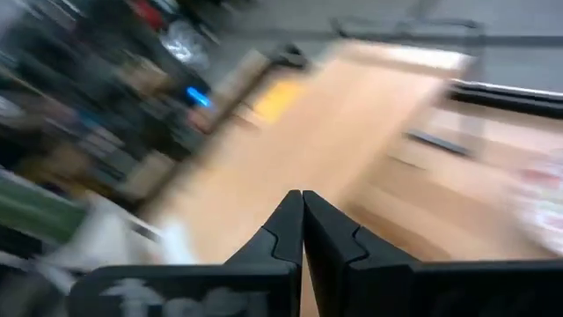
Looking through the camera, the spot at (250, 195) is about 0.331 m away.
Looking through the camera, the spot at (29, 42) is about 2.153 m away.
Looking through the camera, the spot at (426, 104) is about 0.286 m away.
